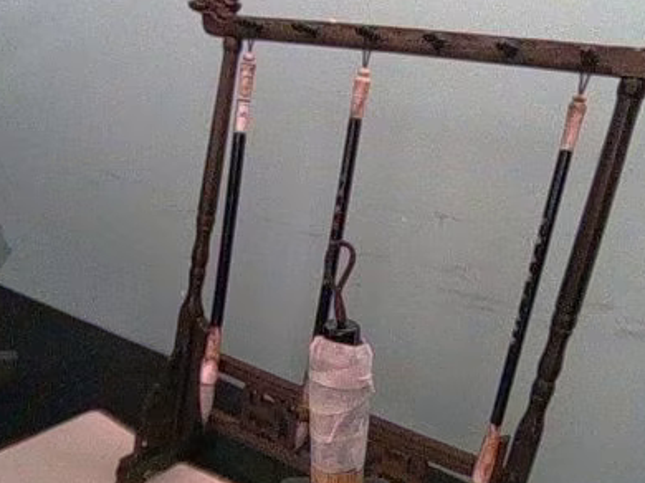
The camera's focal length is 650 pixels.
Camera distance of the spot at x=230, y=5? 438 millimeters
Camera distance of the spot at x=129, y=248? 731 millimeters
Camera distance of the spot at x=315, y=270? 615 millimeters
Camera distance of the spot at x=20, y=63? 783 millimeters
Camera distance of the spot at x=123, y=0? 690 millimeters
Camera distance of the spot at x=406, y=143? 555 millimeters
